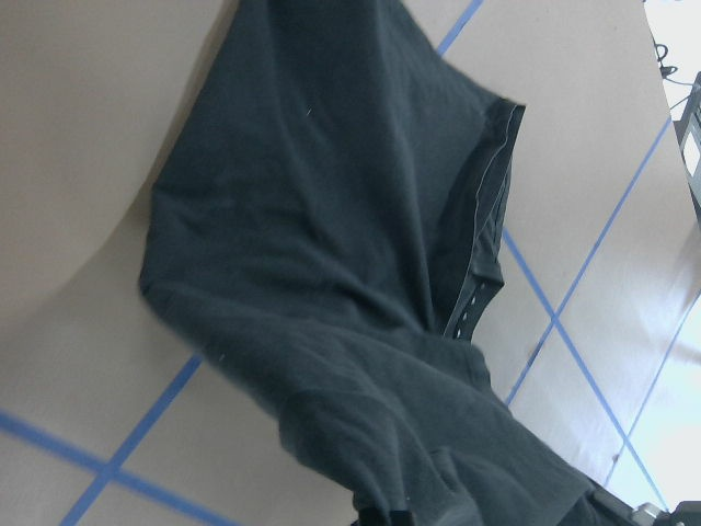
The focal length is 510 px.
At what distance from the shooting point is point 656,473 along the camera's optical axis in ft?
3.539

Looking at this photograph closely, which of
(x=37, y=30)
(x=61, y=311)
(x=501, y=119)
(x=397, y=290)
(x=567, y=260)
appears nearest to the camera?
(x=37, y=30)

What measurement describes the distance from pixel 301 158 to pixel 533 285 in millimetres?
385

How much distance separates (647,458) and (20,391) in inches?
44.16

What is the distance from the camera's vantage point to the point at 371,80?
1.355 ft

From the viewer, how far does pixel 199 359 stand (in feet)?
1.245

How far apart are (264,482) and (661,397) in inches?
35.36

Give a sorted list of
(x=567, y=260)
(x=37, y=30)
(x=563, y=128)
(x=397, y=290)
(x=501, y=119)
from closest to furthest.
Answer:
(x=37, y=30) → (x=397, y=290) → (x=501, y=119) → (x=563, y=128) → (x=567, y=260)

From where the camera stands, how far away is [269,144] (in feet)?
1.251

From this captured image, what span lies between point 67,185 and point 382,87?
248mm

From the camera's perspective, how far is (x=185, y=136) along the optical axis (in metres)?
0.339

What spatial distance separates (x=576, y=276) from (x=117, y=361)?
604 millimetres

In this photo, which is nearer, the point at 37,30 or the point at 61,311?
the point at 37,30

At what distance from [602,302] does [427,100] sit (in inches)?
19.24

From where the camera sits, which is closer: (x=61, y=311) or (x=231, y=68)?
(x=61, y=311)

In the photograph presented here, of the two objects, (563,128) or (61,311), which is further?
(563,128)

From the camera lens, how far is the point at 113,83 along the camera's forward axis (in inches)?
12.32

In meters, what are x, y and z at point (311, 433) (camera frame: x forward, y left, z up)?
(0.203, 0.016, -0.067)

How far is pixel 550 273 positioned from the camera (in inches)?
26.35

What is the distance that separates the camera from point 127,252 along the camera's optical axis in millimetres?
336

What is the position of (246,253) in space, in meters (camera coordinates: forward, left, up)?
(0.375, 0.077, 0.009)

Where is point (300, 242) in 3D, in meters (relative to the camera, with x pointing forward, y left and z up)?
(0.404, 0.040, 0.018)

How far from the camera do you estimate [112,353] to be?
34.0cm
